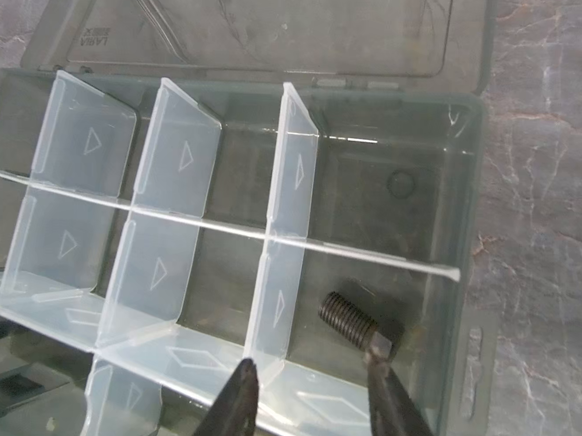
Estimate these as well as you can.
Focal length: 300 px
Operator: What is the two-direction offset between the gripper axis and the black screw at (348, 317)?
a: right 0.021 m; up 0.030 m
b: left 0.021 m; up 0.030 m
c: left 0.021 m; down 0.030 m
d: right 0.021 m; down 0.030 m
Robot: d
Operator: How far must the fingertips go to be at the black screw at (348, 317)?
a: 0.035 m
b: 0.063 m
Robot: b
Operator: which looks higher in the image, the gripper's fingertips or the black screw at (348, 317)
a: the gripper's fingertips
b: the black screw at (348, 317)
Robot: b
